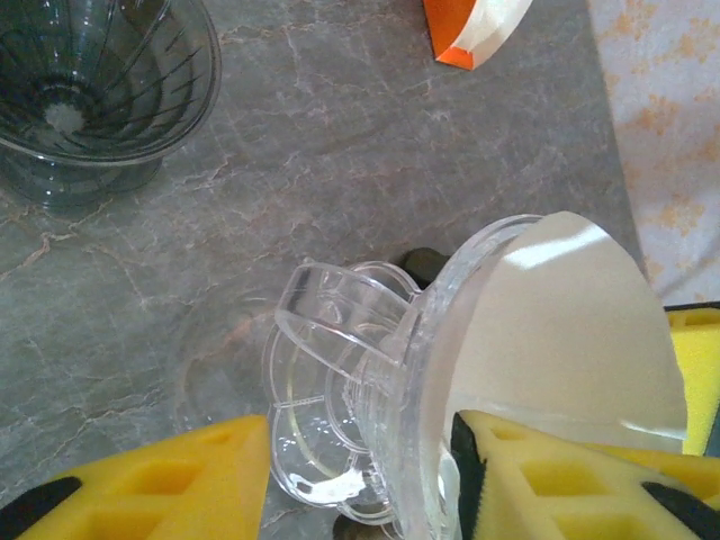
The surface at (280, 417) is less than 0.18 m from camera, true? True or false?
false
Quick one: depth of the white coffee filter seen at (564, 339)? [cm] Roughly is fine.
17
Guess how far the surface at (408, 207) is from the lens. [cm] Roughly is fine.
36
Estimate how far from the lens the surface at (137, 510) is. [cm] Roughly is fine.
6
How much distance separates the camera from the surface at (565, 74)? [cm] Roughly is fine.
55
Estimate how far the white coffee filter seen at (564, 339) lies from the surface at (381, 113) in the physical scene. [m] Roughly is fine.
0.25
